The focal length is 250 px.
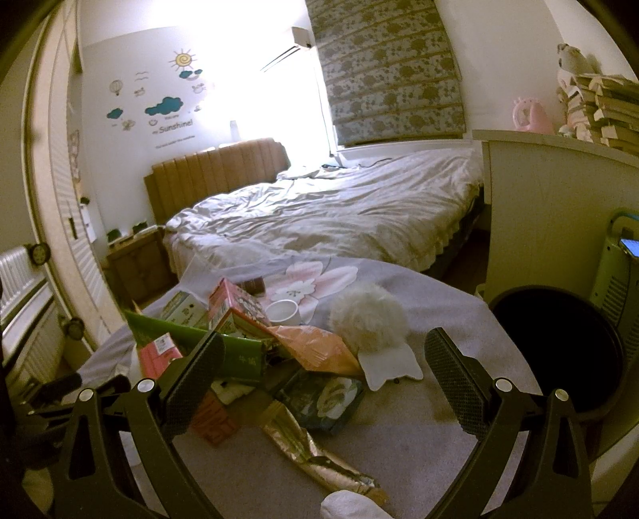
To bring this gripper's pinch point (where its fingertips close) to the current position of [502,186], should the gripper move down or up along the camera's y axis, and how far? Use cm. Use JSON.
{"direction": "up", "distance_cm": 22.0}

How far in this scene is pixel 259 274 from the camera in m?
0.41

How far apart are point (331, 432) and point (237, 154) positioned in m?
2.61

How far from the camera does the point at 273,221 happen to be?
1.16 metres

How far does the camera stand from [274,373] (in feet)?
0.69

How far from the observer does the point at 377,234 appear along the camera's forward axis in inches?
26.56

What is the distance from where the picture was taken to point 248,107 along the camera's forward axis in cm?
228.6

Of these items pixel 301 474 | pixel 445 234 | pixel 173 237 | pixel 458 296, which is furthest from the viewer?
pixel 173 237

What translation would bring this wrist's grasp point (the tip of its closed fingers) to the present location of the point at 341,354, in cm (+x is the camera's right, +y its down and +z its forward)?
(1.5, 3.3, 5.9)

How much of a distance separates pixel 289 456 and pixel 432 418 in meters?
0.10

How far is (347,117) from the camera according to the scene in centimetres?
190.1

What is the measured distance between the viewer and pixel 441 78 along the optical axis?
1.18 metres

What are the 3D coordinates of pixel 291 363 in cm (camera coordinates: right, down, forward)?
(-2.8, 9.0, 21.7)

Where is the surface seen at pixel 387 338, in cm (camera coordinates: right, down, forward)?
(5.6, 6.1, 20.0)

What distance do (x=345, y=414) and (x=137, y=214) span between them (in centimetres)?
238.7

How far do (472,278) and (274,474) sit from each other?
1.29 m

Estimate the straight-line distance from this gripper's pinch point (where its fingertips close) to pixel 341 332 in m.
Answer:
0.07

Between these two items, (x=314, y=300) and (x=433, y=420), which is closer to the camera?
(x=433, y=420)

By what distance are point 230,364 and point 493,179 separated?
59.9cm

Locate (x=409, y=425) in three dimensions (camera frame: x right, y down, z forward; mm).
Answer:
(60, 108, 136)

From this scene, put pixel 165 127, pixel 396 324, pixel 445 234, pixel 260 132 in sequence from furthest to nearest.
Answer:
1. pixel 260 132
2. pixel 165 127
3. pixel 445 234
4. pixel 396 324

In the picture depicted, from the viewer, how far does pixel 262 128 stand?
247.5 centimetres

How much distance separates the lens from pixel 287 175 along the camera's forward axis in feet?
8.01

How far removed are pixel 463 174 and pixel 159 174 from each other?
91.49 inches

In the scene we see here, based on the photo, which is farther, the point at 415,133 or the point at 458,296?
the point at 415,133

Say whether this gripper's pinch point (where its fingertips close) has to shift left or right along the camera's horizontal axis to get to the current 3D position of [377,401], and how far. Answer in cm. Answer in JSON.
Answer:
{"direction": "right", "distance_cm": 4.1}

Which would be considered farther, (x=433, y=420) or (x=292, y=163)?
(x=292, y=163)
